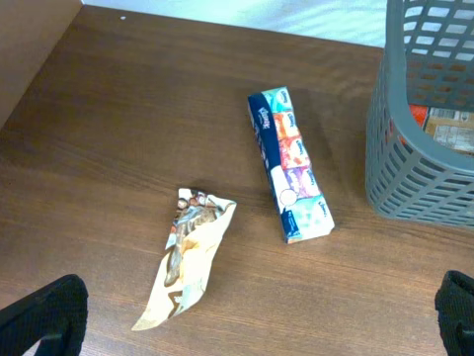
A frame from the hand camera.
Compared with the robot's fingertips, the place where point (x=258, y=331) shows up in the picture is lower.
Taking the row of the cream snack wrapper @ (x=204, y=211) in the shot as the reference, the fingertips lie below it.
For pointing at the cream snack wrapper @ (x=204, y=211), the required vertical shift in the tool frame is down.
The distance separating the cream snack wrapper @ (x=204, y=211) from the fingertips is 39.7 centimetres.
